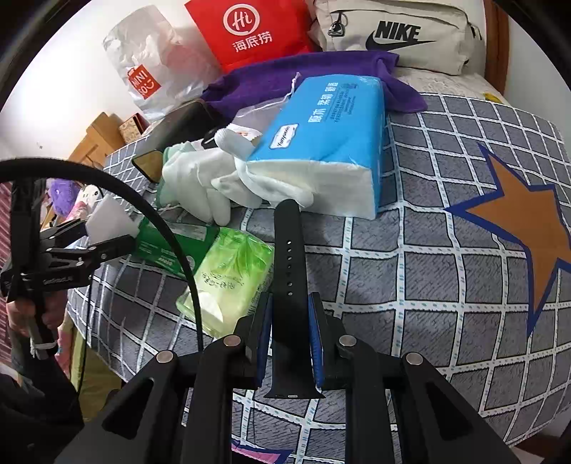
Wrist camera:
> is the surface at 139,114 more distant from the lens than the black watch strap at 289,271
yes
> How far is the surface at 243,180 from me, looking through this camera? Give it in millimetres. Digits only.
159
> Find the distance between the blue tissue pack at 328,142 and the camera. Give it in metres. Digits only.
0.129
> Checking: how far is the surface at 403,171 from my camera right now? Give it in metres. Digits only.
0.168
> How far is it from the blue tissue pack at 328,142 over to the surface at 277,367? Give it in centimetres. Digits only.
13.3
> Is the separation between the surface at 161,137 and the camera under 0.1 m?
no
